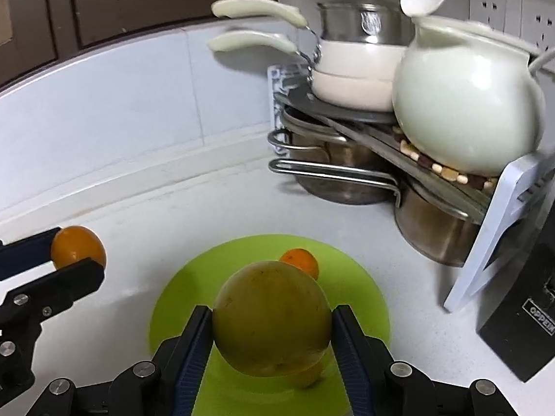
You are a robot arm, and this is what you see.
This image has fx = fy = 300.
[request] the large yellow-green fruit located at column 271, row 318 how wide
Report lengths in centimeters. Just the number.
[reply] 4.5
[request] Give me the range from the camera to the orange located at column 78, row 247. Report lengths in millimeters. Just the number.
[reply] 129
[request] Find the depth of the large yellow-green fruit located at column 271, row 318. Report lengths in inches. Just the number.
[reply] 4.0
